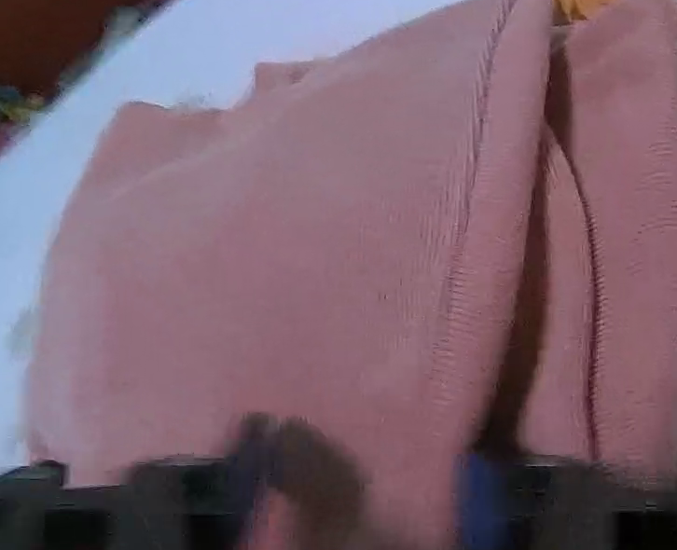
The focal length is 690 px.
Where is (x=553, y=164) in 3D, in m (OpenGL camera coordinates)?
(0.045, 0.023, -0.142)

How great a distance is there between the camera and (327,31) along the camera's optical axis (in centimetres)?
29.5

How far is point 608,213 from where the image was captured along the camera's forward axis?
0.146 meters

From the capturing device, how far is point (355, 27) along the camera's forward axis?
0.278 metres

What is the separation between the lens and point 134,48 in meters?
0.521

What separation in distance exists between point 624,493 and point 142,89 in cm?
43.4

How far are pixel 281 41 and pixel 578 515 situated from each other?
0.290 metres

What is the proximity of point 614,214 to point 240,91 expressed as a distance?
0.226 meters

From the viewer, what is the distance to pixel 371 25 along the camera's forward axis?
0.271 metres

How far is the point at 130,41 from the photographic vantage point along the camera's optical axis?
547 millimetres

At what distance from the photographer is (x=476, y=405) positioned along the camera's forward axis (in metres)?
0.122

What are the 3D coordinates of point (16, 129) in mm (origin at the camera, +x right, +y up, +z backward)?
(-860, 386, -1695)

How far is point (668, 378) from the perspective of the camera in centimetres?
12.8

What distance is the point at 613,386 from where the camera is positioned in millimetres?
133

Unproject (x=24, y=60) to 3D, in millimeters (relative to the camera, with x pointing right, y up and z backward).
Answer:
(-868, 589, -1727)
